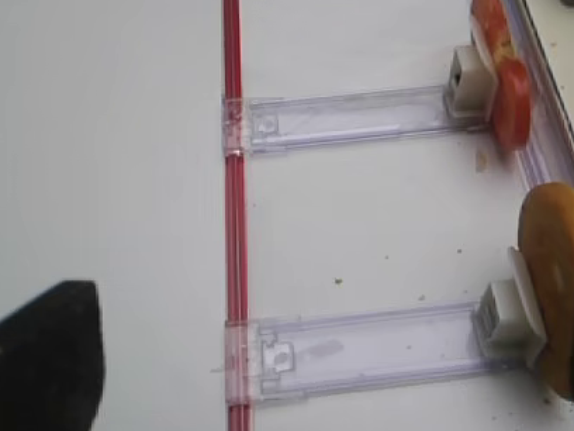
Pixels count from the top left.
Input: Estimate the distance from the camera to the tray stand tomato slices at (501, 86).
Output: 34.4cm
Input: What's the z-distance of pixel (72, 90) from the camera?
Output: 43.2cm
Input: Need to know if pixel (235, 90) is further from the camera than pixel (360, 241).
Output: Yes
